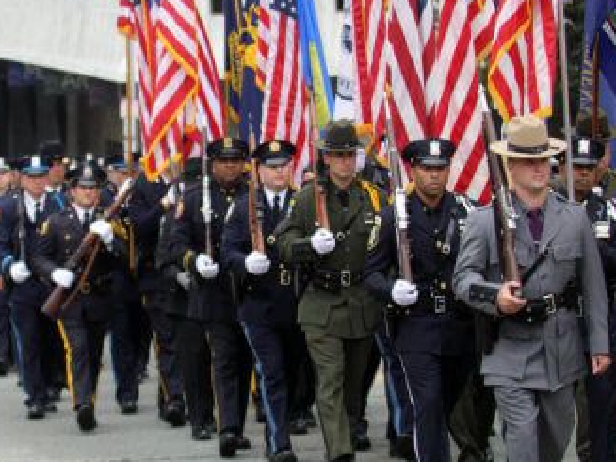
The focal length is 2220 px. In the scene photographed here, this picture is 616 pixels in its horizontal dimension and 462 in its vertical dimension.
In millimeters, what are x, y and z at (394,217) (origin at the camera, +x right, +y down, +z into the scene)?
(455, -69, 11682)

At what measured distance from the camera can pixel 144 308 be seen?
17683 millimetres

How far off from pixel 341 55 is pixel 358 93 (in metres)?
3.01

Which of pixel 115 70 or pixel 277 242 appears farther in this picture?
pixel 115 70

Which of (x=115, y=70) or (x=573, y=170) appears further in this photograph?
(x=115, y=70)

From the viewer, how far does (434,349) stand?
1133 centimetres

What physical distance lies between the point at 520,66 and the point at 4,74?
6267cm

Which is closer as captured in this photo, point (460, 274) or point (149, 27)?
point (460, 274)

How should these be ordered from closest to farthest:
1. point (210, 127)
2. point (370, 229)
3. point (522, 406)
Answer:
point (522, 406), point (370, 229), point (210, 127)

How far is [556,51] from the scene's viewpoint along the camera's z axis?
13.2 meters

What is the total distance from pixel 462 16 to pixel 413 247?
6.78 ft

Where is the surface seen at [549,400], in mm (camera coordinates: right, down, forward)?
(1097, 771, 10132)

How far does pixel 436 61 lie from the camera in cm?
1333

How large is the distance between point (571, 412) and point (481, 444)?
3.01 metres

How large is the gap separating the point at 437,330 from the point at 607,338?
1390 millimetres

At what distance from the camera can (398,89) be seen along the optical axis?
1353 centimetres

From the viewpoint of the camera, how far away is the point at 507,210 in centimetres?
1022

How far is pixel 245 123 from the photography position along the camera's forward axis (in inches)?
681

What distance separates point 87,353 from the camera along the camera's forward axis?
16240 millimetres

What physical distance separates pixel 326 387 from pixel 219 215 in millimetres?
2740

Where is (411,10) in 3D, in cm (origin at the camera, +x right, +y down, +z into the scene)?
(64, -135, 1366)

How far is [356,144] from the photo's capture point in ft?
42.1

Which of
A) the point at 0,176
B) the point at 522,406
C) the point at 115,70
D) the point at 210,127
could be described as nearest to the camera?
the point at 522,406
